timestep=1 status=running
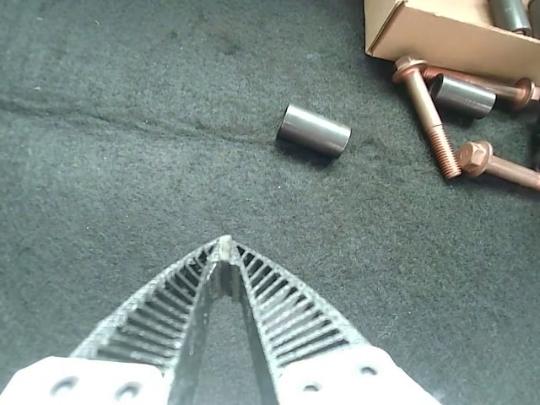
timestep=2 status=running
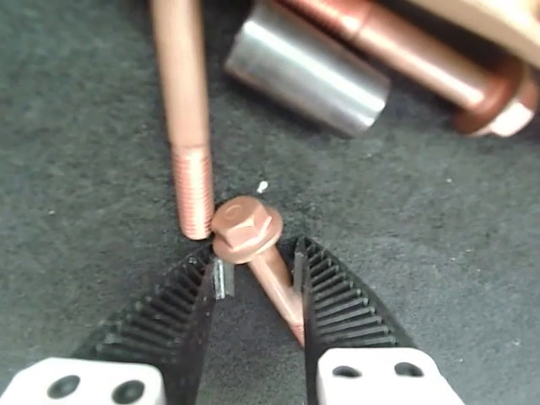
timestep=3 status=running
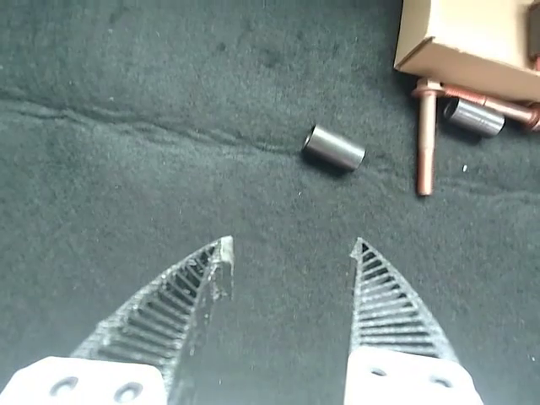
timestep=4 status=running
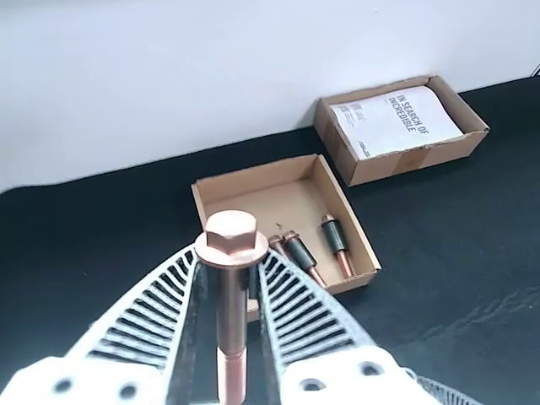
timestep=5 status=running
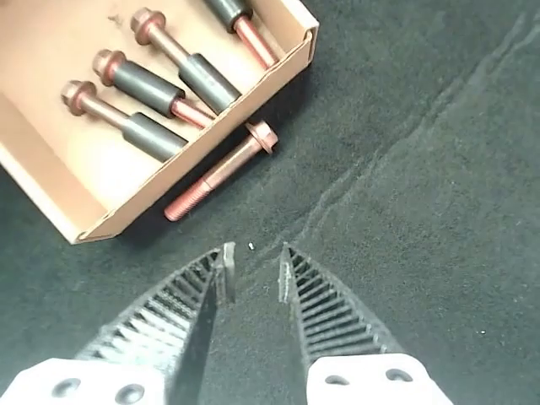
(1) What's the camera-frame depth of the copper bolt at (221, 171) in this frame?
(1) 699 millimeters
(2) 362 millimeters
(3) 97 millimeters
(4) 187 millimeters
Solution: 4
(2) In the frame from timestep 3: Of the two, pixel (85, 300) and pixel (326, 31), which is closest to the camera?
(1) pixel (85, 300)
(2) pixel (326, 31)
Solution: 1
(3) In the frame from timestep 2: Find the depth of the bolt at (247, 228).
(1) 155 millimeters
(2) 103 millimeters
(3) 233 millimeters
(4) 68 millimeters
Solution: 2
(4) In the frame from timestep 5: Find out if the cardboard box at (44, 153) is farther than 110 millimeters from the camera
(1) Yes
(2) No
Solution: 1
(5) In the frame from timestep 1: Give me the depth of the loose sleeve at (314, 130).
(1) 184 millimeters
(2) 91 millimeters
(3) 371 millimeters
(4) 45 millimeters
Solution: 1
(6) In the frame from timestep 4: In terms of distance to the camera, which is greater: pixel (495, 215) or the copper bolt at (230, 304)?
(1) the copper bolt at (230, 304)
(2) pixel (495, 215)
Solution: 2
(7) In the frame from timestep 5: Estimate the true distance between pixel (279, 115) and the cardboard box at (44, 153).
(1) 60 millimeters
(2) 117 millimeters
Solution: 2
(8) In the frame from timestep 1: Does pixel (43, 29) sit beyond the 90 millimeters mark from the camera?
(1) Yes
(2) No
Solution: 1
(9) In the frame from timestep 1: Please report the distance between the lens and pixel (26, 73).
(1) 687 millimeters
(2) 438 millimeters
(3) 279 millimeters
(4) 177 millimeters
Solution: 4
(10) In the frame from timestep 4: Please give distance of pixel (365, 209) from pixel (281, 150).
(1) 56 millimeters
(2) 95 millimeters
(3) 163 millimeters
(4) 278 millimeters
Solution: 3
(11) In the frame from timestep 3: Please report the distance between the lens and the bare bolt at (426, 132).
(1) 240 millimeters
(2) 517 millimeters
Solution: 1
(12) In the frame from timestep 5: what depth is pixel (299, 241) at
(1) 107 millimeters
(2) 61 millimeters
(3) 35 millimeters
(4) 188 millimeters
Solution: 4
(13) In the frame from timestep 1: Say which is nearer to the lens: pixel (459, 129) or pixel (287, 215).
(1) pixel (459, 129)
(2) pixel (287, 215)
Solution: 2
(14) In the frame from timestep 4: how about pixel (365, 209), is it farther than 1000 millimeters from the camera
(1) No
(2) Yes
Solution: 1
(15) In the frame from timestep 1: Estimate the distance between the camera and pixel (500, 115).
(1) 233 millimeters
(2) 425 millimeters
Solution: 1
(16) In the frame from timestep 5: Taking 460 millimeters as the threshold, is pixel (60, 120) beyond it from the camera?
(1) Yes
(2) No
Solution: 2
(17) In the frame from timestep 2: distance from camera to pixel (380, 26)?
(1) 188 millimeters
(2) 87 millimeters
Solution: 2
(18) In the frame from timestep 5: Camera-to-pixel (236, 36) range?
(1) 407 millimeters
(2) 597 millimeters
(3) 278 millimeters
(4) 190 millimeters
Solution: 4
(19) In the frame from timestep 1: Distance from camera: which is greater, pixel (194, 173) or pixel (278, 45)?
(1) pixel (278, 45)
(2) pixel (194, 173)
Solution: 1
